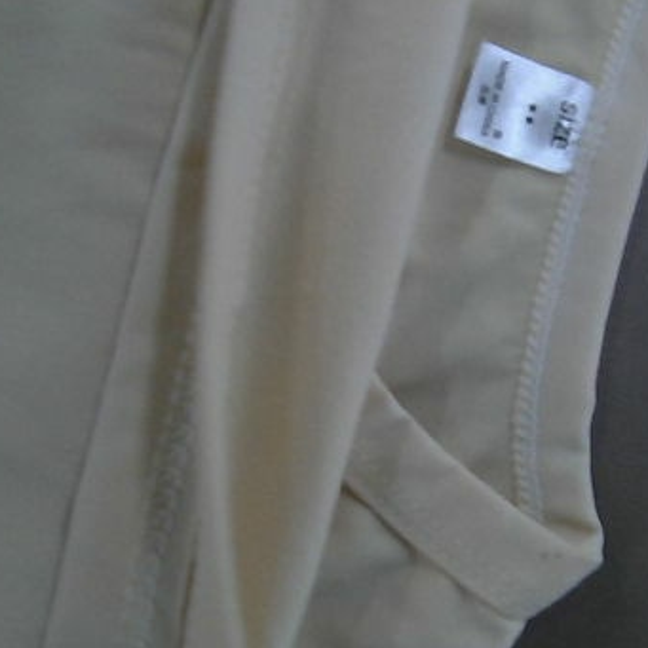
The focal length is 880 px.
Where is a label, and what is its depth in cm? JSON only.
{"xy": [525, 109], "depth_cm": 18.2}
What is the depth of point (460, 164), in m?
0.179
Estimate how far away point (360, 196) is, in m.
0.167
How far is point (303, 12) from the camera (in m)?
0.167
